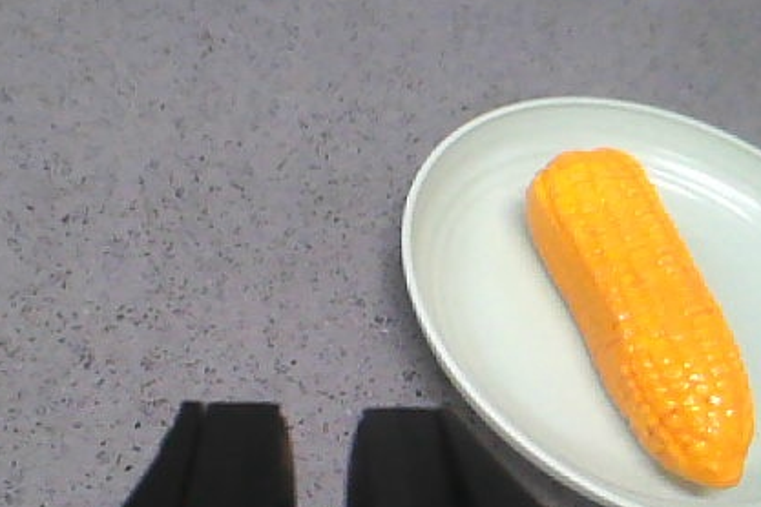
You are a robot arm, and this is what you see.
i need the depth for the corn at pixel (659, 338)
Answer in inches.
about 11.6 inches
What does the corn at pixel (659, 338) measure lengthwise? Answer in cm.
about 13.1 centimeters
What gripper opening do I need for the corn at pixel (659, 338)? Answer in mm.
about 45 millimeters
